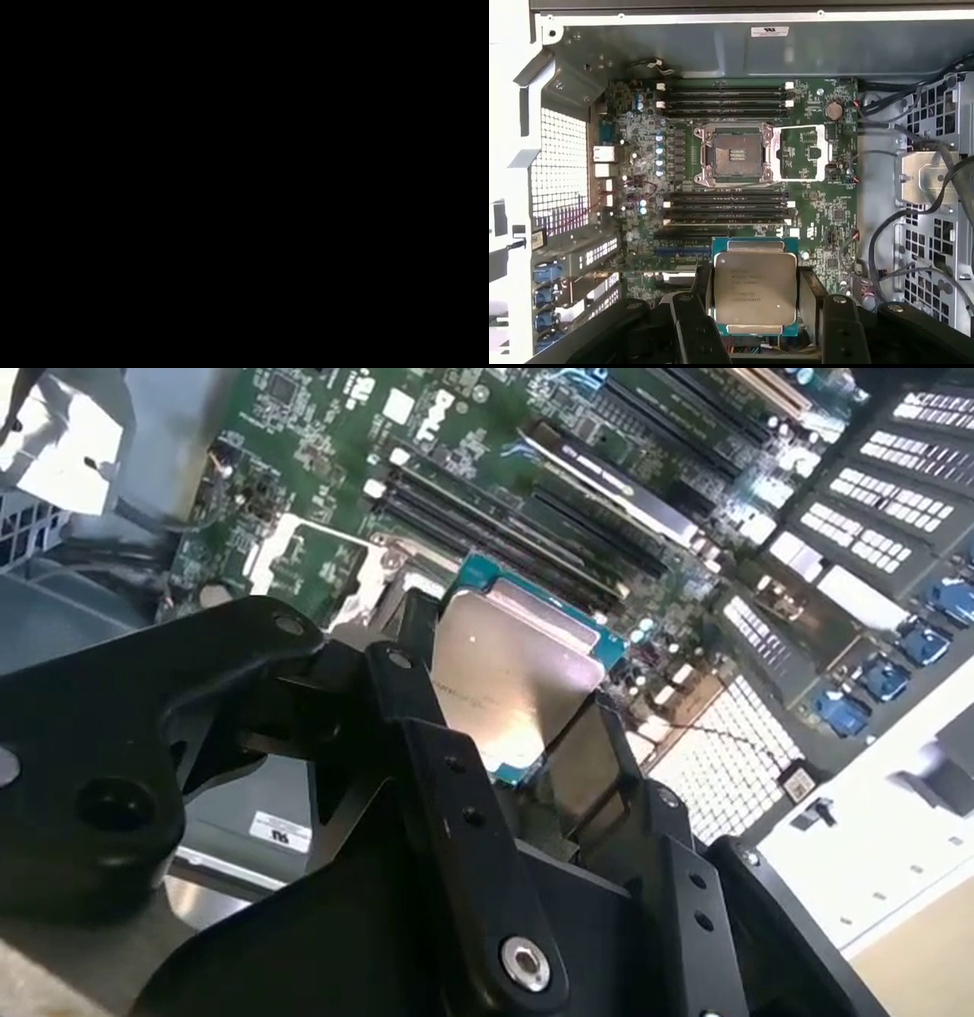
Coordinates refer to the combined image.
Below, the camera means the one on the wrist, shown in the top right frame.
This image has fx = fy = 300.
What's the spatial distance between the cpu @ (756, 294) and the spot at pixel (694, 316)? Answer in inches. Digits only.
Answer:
2.7
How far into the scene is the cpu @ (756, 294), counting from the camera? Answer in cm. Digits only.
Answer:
15.7
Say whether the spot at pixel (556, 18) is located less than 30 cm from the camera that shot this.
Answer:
Yes.
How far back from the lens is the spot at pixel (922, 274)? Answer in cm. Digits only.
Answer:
33.4
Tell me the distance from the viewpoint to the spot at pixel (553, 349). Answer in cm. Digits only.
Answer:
7.8
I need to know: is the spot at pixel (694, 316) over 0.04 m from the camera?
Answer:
Yes.
